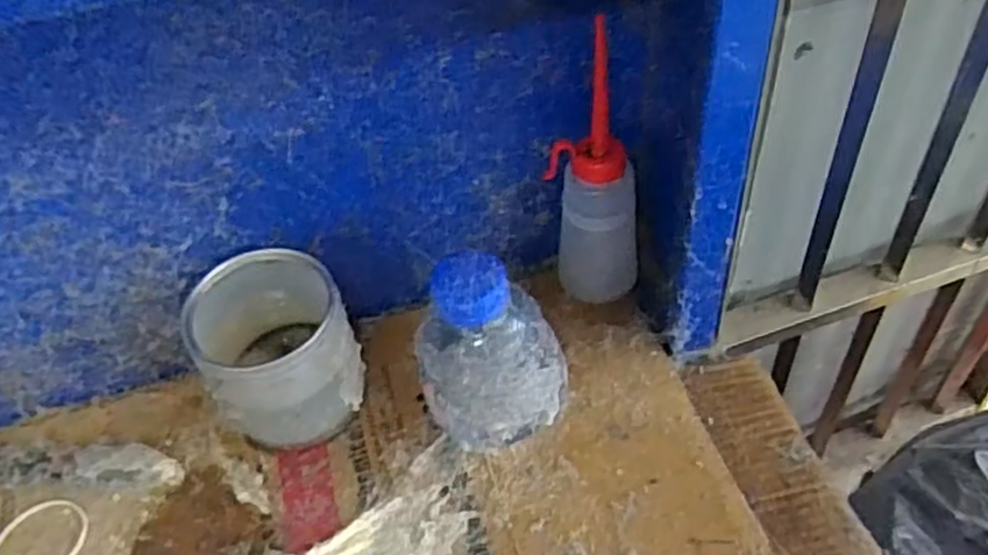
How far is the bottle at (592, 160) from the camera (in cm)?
48.8
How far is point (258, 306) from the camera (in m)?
0.436
